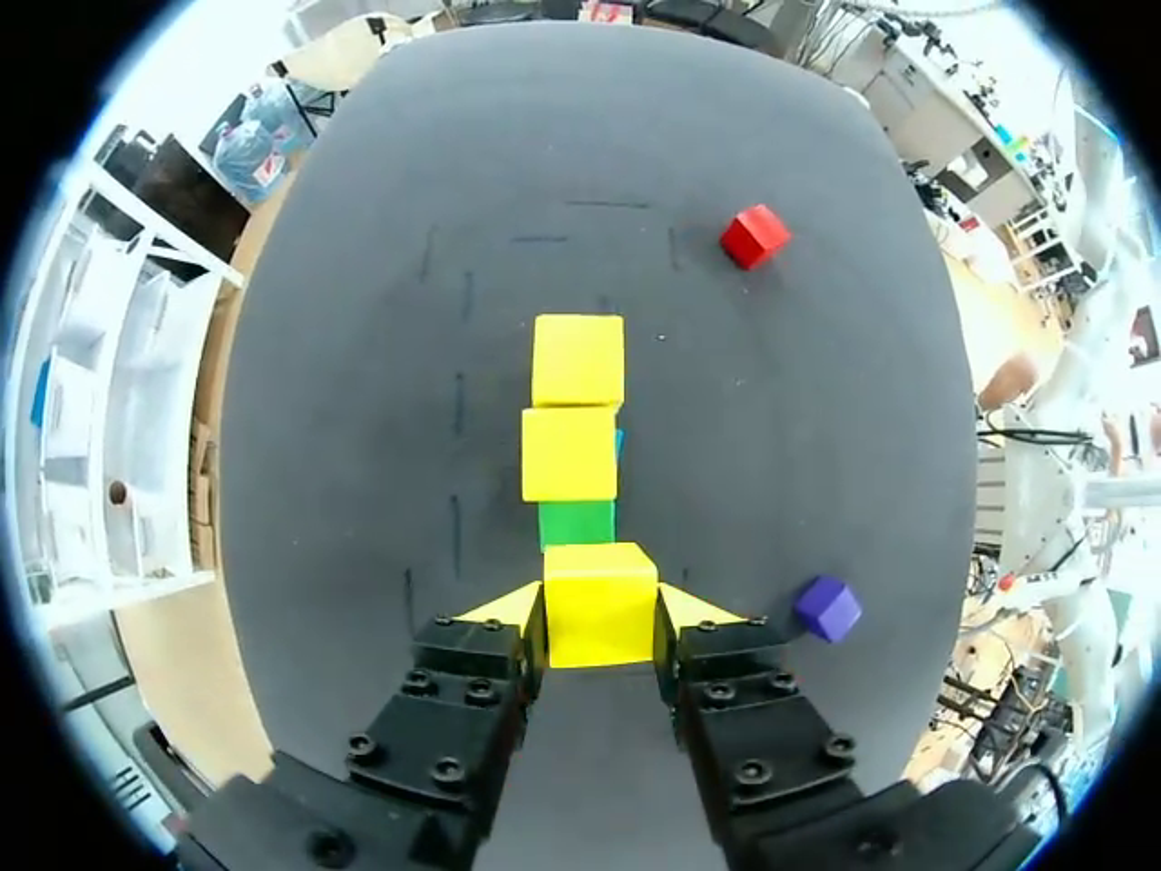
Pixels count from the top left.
Q1. To stop the purple cube at (828, 606) from being pushed sideways into the yellow cube at (577, 349), which side of the purple cube at (828, 606) should a stopper go on, right or left, as the camera sees it?
A1. Left.

Q2. If the camera faces along -z, as in OpenGL, which would have the larger z coordinate, the yellow cube at (577, 349) or the red cube at (755, 234)?
A2. The yellow cube.

Q3. Counting the green cube at (566, 521) and the purple cube at (828, 606), how many lie further right in the image than the purple cube at (828, 606): one or none?
A3. None.

Q4. In the camera image, the red cube at (755, 234) is absent from which side of the green cube at (566, 521): left or right?
A4. Left.

Q5. Suppose the frame were flipped horizontally; would the red cube at (755, 234) then be leftward of the yellow cube at (577, 349)?
A5. Yes.

